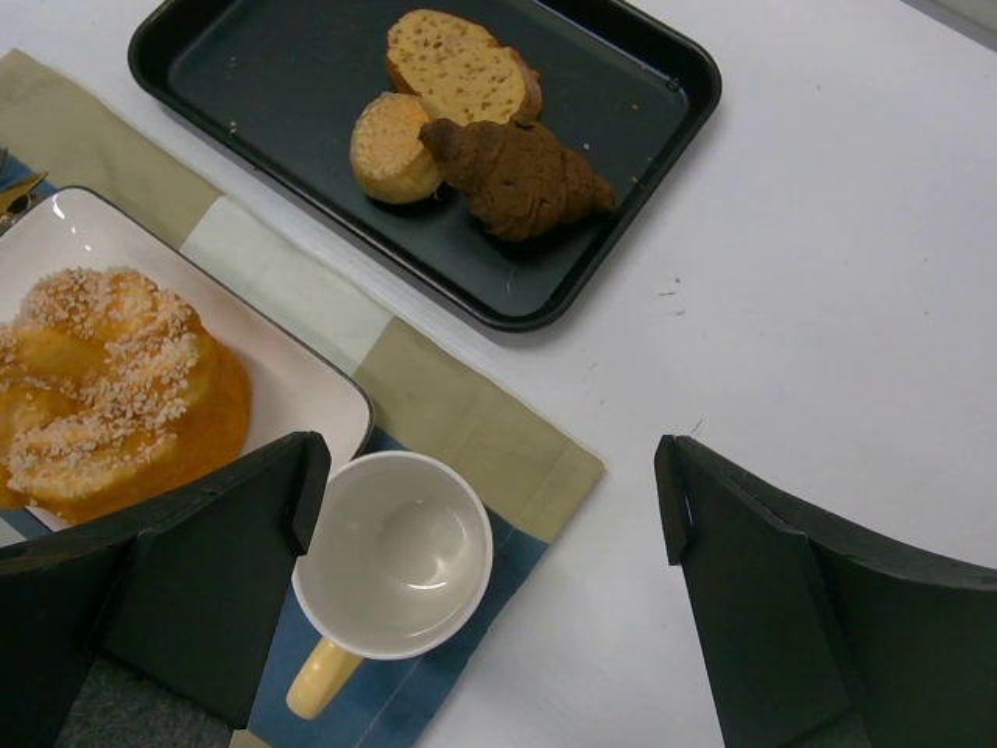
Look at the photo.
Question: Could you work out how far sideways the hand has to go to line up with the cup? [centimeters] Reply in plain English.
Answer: Something like 5.7 centimetres left.

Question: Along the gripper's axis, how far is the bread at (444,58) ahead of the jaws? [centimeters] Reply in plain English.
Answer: About 32.4 centimetres, forward only.

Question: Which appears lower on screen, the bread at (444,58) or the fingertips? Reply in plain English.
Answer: The fingertips are lower in the image.

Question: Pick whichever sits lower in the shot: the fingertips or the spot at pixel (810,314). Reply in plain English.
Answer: In the shot, the fingertips appear lower than the spot at pixel (810,314).

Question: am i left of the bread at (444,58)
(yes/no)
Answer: no

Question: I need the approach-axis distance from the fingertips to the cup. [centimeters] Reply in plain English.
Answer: About 4.1 centimetres along the axis.

